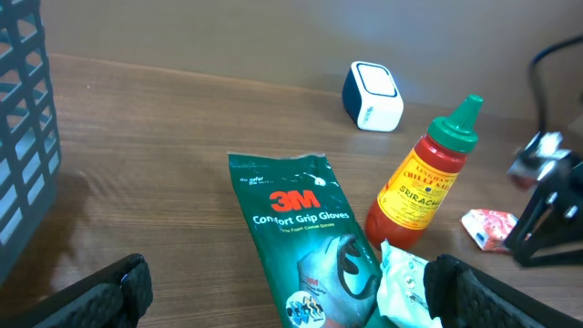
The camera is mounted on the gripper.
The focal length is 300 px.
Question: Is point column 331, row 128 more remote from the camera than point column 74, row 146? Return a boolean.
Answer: true

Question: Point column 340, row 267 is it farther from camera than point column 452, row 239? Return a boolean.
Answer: false

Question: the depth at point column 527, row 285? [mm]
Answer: roughly 344 millimetres

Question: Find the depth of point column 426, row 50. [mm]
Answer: roughly 642 millimetres

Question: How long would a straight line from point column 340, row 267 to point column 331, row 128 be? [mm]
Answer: roughly 295 millimetres

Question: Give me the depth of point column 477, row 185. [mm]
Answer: roughly 495 millimetres

